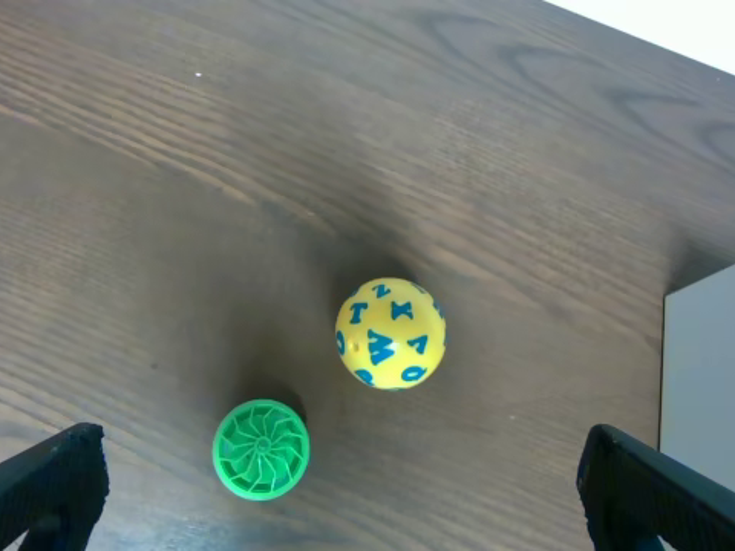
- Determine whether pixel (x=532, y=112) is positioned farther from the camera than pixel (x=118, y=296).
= Yes.
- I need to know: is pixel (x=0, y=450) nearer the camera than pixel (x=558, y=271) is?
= Yes.
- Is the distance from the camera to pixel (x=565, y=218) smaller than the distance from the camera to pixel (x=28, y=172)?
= No.
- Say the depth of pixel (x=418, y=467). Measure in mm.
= 303
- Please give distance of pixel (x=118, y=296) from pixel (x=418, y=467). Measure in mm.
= 212
